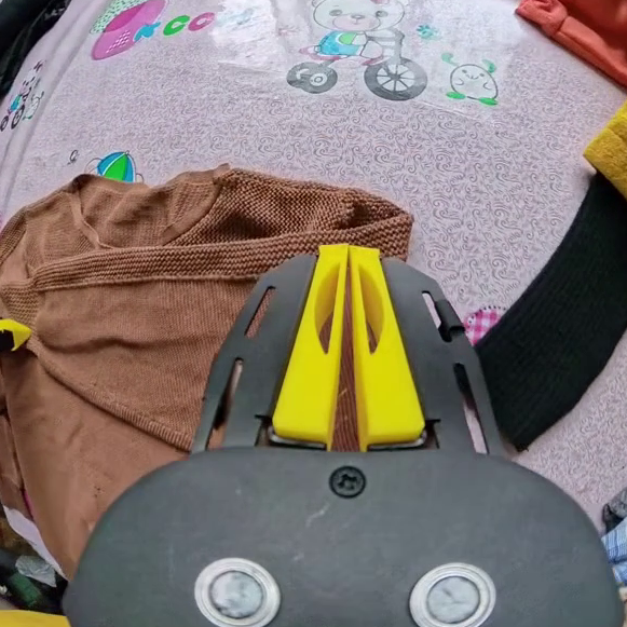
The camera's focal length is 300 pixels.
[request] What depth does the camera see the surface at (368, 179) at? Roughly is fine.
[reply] 10 inches
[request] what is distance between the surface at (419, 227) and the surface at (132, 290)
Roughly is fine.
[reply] 11 inches
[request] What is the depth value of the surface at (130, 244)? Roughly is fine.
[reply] 11 inches
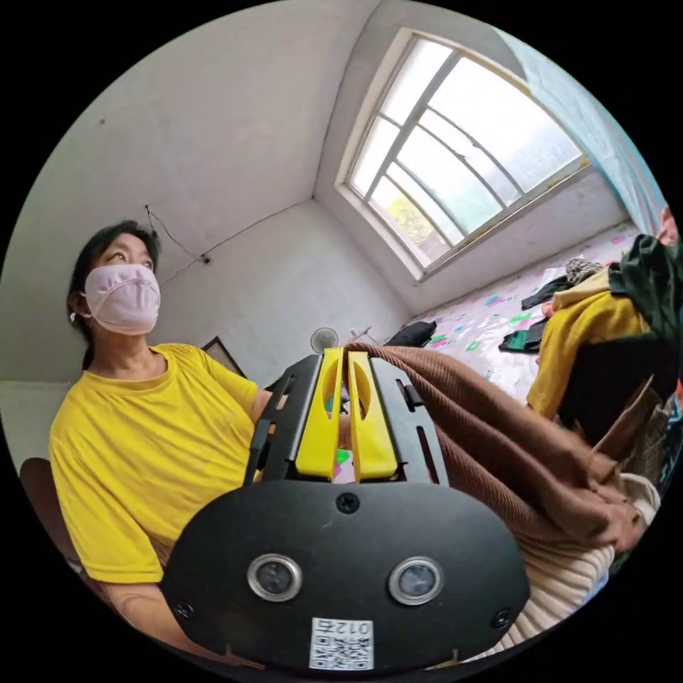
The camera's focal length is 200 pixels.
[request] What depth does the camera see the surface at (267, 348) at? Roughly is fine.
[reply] 116 inches
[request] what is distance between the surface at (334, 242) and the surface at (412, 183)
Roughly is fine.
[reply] 68 inches
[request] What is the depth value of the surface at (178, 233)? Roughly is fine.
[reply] 80 inches
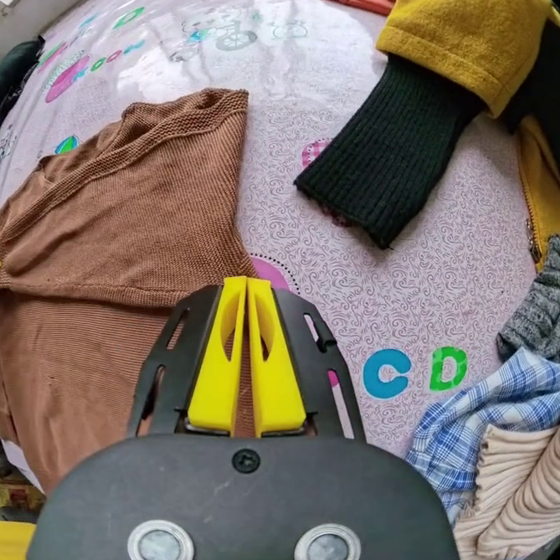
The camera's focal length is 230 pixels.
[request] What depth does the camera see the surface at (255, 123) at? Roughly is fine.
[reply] 9 inches
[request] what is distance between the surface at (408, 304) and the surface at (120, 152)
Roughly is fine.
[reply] 15 inches
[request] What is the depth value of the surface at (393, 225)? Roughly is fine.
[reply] 8 inches
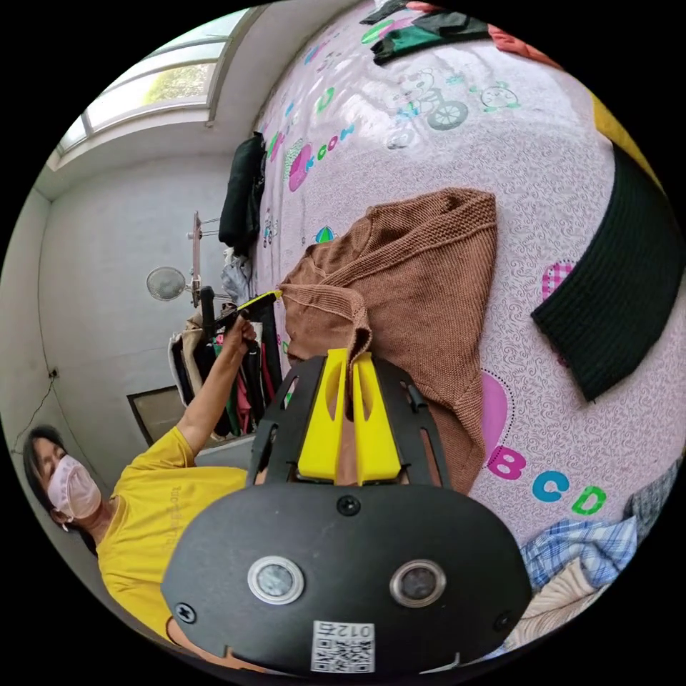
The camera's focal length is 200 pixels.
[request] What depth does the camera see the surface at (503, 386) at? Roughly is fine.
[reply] 7 inches
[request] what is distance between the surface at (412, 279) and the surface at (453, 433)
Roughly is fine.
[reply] 8 inches
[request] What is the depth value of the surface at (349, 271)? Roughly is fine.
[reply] 13 inches
